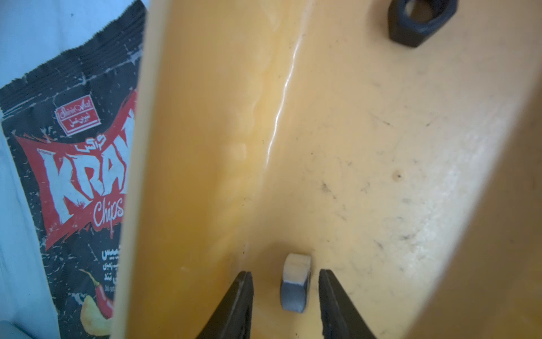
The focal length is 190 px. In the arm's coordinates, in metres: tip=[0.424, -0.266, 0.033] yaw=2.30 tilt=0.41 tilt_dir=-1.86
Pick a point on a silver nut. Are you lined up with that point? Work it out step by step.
Silver nut: at (295, 283)
Where the gripper would land: (279, 272)
Offset right in the image: about 0.009 m
Offset up in the image: about -0.002 m
Image right, in the arm's axes = (cos(yaw), sin(yaw)) = (cos(2.30), sin(2.30)) = (-0.666, 0.746)
Image up, in the arm's axes = (-sin(yaw), cos(yaw)) = (-0.746, -0.666)
Move = offset right * image right + offset up * image up = 0.009 * (-0.666, 0.746) + (-0.002) * (-0.746, -0.666) = (-0.005, 0.008) m
Goal = tip + move = (0.424, -0.266) + (-0.005, 0.008) = (0.419, -0.258) m
Distance to move = sqrt((-0.005)^2 + 0.008^2) = 0.009 m
Lined up (within 0.02 m)? 0.009 < 0.02, so yes
